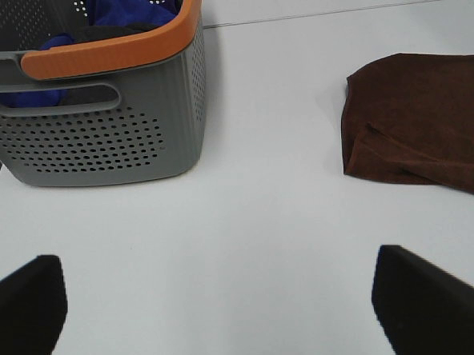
How far forward of the tool tip is the grey basket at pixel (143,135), along the tool axis, in centimeters?
Answer: 29.8
How should I move, left or right, to get my gripper in line with the grey basket?
Answer: left
